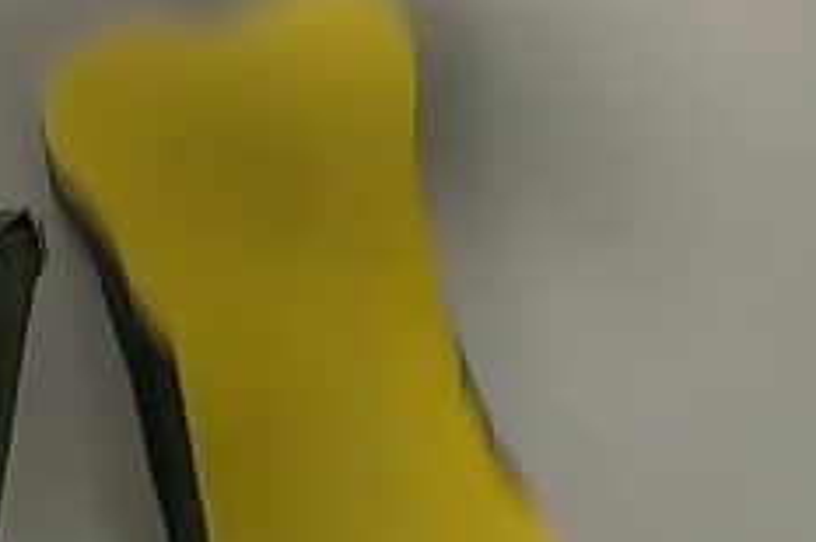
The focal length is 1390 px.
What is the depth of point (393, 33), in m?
0.15
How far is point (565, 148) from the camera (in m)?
0.16
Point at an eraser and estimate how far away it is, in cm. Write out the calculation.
Position in the image: (302, 358)
Opposite edges: (141, 408), (448, 323)
Size in the image = sqrt((448 - 141)^2 + (408 - 323)^2) = 319 px
True size ≈ 3.4 cm
Distance from the camera = focal length * true size / size in the image = 1390 * 3.4 / 319 = 14.8 cm
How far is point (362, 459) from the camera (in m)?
0.14
